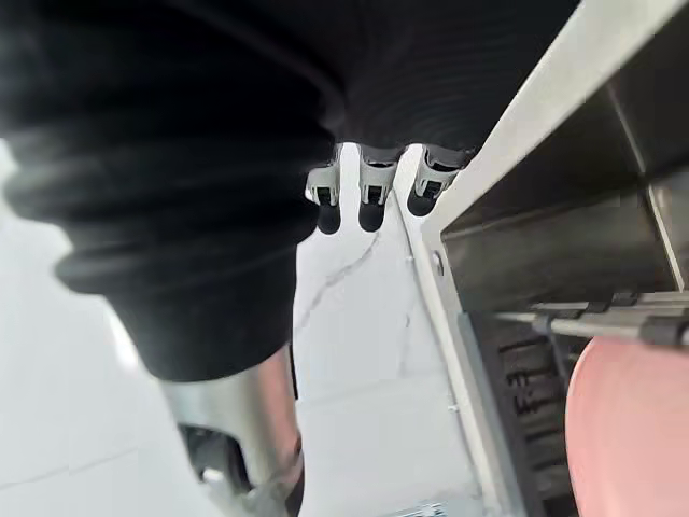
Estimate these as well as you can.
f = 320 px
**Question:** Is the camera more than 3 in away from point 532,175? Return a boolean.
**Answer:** True

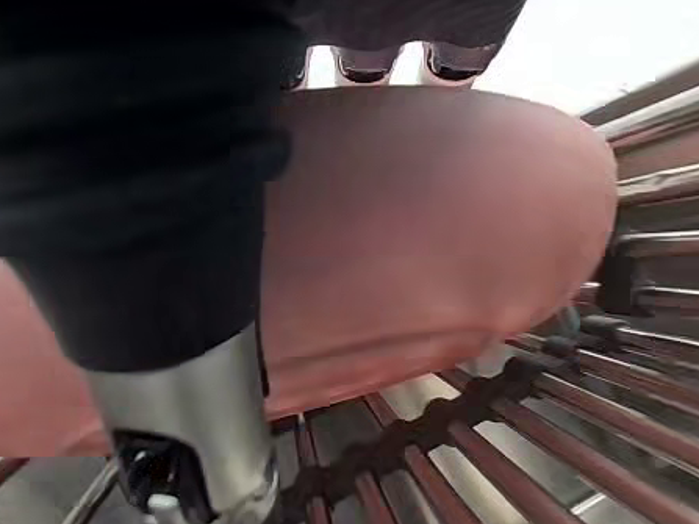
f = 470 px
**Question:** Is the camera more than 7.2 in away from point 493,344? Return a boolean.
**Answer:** False

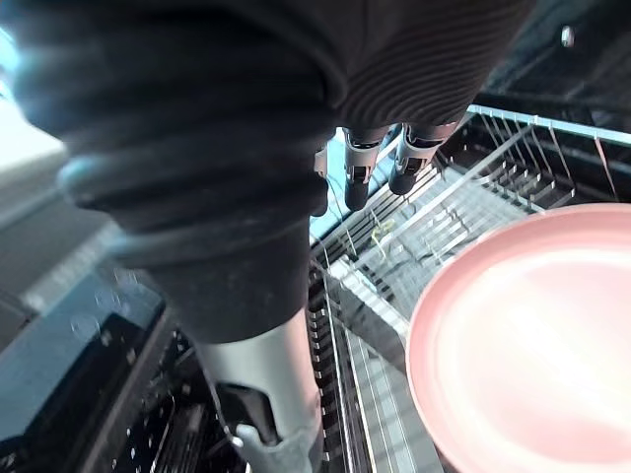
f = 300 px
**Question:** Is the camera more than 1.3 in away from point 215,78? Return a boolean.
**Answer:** True

